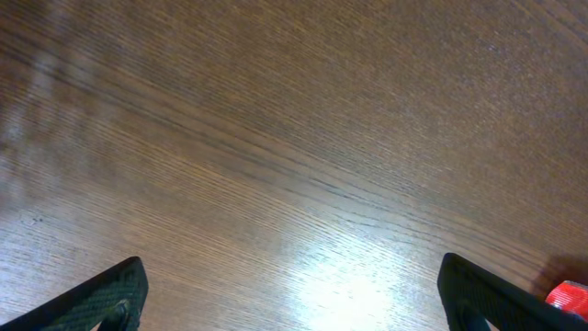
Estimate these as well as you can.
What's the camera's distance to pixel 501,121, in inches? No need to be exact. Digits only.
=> 8
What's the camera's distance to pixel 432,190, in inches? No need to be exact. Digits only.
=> 9
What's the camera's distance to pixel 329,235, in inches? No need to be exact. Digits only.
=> 9
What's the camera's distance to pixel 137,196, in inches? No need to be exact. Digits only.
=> 8
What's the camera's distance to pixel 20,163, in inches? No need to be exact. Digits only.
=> 7
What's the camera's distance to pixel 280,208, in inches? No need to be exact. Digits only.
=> 8
